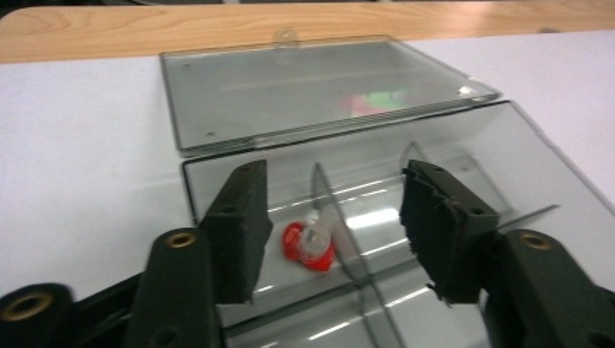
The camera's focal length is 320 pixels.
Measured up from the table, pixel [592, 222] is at 0 mm.
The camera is 149 mm above the table.
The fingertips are 55 mm off the table.
